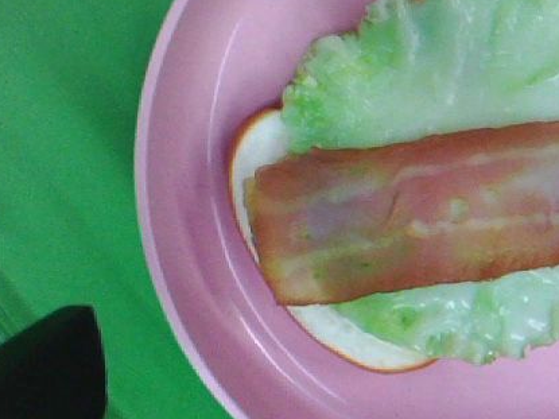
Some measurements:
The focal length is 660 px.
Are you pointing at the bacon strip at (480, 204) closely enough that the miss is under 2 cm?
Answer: No
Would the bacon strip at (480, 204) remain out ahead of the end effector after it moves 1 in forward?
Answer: Yes
